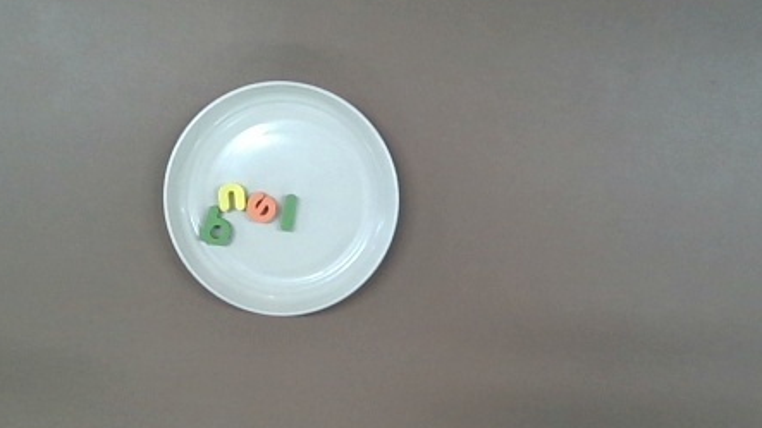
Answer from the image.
From the image, the width of the beige plate at [319, 267] is estimated at 20.0cm.
The camera is separated from the beige plate at [319, 267] by 59.1cm.
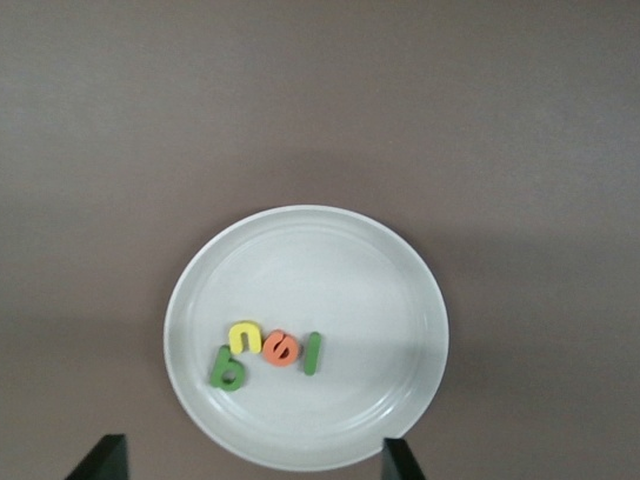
The camera is separated from the beige plate at [357, 294] by 32.9cm.
